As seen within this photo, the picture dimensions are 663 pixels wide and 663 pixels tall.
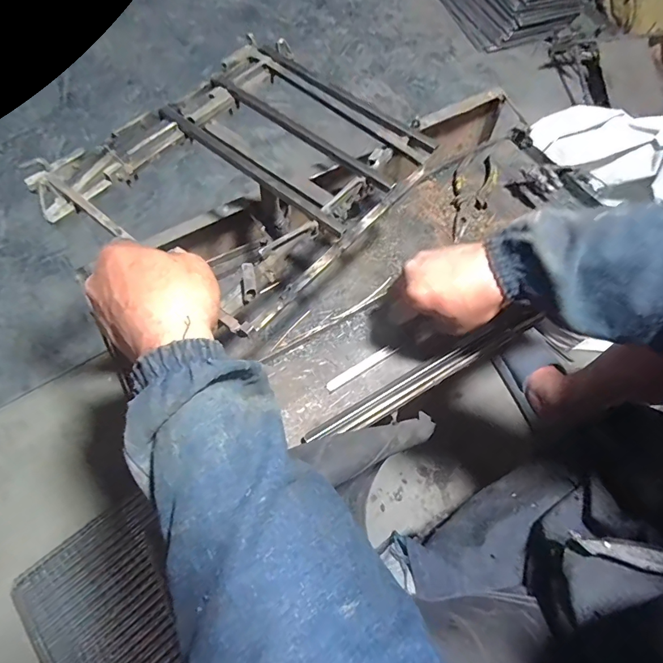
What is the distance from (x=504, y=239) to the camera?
355 mm

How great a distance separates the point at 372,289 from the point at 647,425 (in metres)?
0.328

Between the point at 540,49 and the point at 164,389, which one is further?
the point at 540,49

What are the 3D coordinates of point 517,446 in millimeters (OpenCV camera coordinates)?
(364, 224, 824)

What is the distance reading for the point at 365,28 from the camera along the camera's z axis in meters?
1.293

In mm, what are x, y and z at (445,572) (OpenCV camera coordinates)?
(125, 266, 465)

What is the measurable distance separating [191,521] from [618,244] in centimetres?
34.3

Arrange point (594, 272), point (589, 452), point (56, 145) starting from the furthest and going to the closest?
point (56, 145) → point (589, 452) → point (594, 272)

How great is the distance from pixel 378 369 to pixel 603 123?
27.69 inches

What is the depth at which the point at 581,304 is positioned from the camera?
0.332 metres

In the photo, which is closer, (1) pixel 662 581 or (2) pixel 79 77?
(1) pixel 662 581

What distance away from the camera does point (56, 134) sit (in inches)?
43.90

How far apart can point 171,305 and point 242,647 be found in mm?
182

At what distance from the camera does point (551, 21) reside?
48.65 inches

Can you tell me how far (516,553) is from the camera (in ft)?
1.575

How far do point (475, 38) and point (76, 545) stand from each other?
5.363 ft

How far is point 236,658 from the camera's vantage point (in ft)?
0.611

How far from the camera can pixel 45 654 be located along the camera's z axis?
62.3 cm

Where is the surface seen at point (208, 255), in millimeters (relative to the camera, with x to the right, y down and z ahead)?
(-162, -100, 555)

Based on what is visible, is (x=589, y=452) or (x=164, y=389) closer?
(x=164, y=389)

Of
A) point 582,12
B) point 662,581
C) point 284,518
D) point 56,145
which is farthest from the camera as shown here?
point 582,12

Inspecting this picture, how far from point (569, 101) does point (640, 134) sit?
55.6 centimetres

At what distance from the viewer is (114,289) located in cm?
27.1
